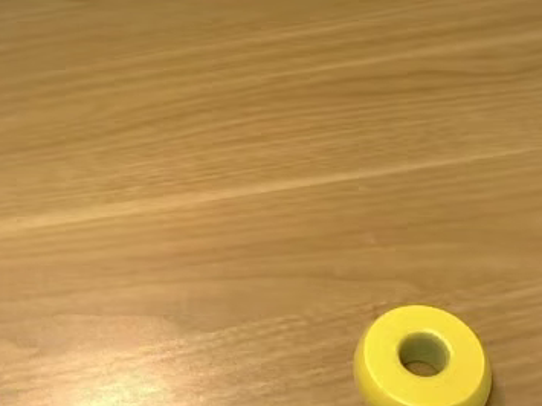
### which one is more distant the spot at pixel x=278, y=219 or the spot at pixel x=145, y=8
That's the spot at pixel x=145, y=8.

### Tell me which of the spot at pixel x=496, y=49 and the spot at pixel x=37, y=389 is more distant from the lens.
It's the spot at pixel x=496, y=49.

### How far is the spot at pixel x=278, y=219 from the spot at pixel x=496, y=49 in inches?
roughly 8.1 in

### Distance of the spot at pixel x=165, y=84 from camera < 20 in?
yep

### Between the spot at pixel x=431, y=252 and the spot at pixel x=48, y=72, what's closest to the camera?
The spot at pixel x=431, y=252 is the nearer one.

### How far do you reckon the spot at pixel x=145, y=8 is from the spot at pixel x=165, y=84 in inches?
Somewhere around 4.7 in.

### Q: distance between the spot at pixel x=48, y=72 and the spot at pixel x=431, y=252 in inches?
Roughly 11.5 in.

